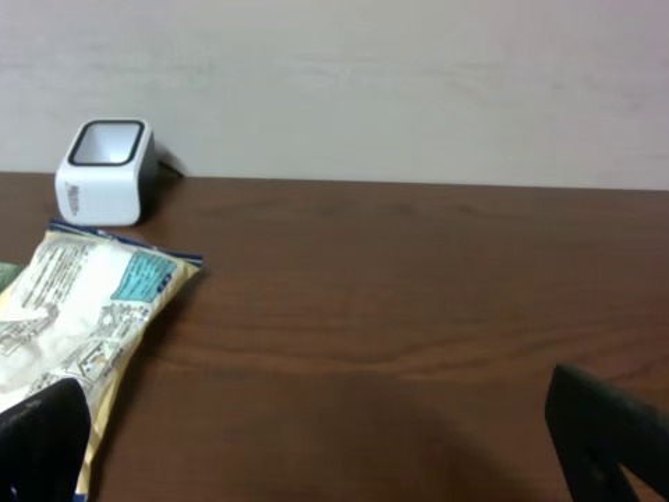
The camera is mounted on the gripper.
Q1. At what distance from the camera does the spot at x=315, y=180 appear in millimetres? Format: JSON
A1. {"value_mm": 608}

Q2. At what distance from the camera does the spot at x=434, y=416 appear in millimetres? Format: JSON
A2. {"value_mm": 293}

Q3. At what distance from the camera does the spot at x=605, y=469 appear in millimetres? Format: JSON
A3. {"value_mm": 84}

Q4. At what distance from the camera does the spot at x=0, y=456 appear in millimetres? Format: JSON
A4. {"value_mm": 65}

Q5. At what distance from the camera does the spot at x=467, y=175 appear in millimetres? Format: JSON
A5. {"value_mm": 610}

Q6. At what distance from the camera does the spot at x=666, y=59 appear in millimetres? Format: JSON
A6. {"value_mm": 540}

Q7. Could you estimate how far the spot at x=96, y=276 is from the camera in millimetres? Format: JSON
A7. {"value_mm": 326}

